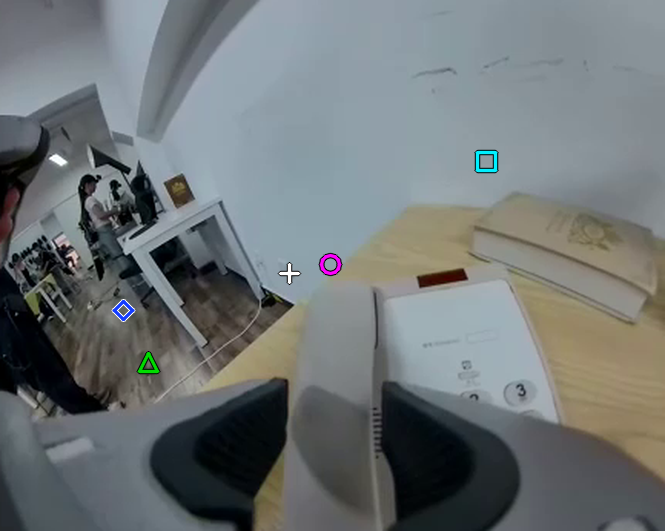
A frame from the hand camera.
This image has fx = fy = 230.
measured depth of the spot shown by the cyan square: 35.6 cm
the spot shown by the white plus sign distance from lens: 121.0 cm
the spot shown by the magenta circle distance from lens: 88.7 cm
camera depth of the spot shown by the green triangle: 145.4 cm
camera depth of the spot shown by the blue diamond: 232.2 cm
